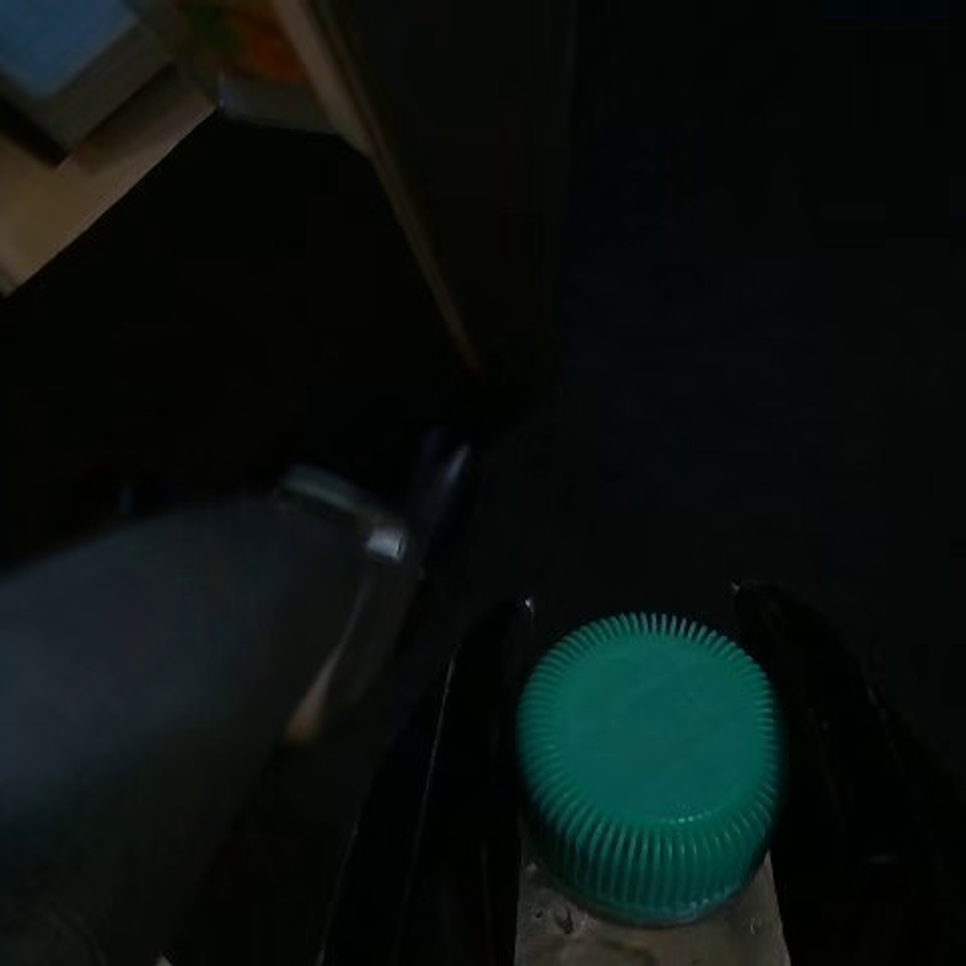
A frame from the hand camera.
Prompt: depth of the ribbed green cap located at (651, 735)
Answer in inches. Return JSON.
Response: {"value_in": 3.0}

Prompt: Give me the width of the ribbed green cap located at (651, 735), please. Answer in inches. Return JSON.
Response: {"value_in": 1.0}

